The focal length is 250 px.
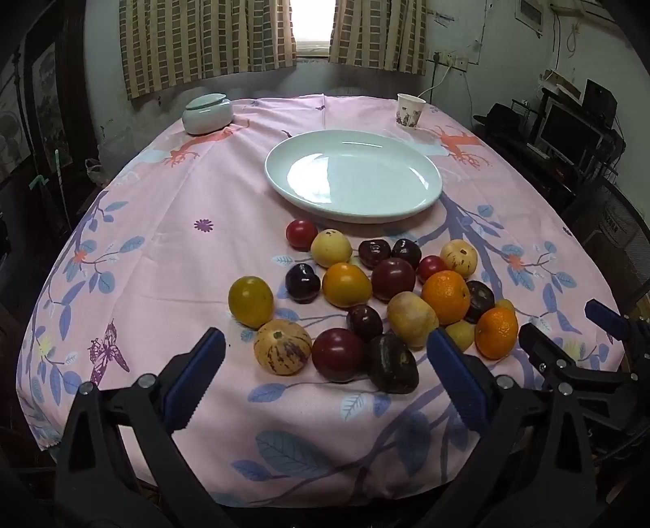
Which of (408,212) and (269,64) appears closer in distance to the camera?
(408,212)

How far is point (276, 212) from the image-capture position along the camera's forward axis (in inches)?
11.94

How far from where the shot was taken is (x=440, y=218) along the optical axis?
0.310 metres

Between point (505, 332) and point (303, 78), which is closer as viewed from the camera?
point (505, 332)

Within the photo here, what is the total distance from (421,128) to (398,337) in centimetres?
57.2

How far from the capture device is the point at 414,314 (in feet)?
0.562

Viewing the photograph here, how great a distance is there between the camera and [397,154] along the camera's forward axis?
1.295ft

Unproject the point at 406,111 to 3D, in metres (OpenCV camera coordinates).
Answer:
(0.196, -0.352, 0.504)

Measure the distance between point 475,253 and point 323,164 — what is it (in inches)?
10.36

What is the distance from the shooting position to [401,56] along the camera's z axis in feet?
2.709

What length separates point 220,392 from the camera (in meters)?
0.153

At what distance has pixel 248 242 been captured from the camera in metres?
0.268

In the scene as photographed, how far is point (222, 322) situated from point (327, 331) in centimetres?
9.7

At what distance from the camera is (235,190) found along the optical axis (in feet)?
1.108

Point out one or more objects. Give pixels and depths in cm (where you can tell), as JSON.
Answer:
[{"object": "curtains", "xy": [203, 41]}, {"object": "pink tablecloth", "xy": [211, 195], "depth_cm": 32.9}]

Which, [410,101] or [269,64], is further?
[269,64]

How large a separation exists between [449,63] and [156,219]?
1.488 metres

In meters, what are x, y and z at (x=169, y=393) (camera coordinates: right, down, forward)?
(-0.050, 0.044, 0.060)
